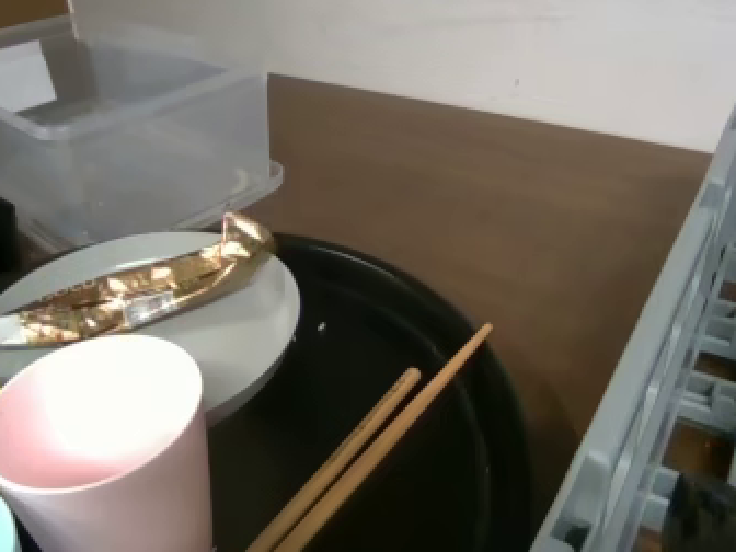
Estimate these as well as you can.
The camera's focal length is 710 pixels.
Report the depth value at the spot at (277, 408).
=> About 0.361 m.
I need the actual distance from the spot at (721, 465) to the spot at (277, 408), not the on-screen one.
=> About 0.202 m.
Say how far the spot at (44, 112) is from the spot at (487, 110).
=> About 0.449 m.
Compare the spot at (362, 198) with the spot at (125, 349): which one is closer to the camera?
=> The spot at (125, 349) is the nearer one.
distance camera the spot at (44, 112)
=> Somewhere near 0.705 m.
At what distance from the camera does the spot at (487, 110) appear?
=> Its depth is about 0.694 m.
